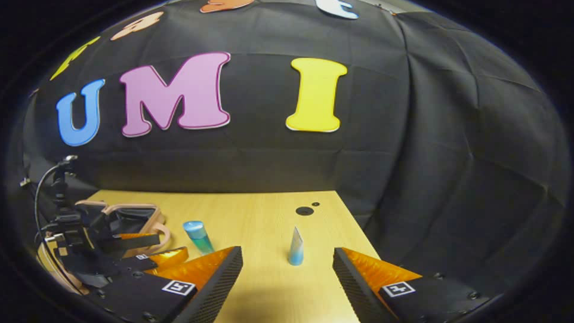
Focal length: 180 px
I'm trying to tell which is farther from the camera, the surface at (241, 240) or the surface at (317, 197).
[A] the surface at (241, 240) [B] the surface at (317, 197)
B
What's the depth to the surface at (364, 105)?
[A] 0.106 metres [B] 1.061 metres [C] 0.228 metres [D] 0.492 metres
D
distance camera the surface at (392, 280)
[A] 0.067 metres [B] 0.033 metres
A
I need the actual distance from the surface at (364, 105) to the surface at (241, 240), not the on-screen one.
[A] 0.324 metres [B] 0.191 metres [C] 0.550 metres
C
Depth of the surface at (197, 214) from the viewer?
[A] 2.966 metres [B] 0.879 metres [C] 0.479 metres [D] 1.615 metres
C
